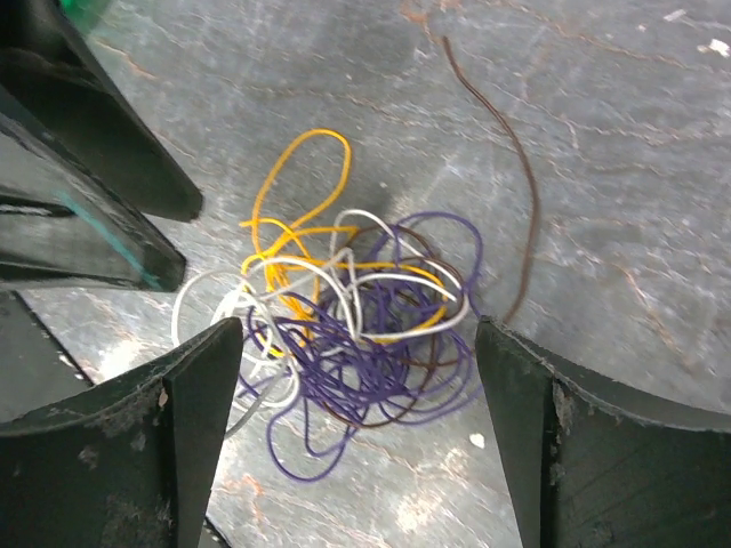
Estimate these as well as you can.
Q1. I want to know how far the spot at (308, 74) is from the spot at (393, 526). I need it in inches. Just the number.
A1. 9.7

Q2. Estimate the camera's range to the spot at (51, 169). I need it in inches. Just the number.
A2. 4.3

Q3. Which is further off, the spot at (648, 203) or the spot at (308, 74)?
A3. spot at (308, 74)

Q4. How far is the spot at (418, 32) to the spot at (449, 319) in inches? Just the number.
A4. 5.8

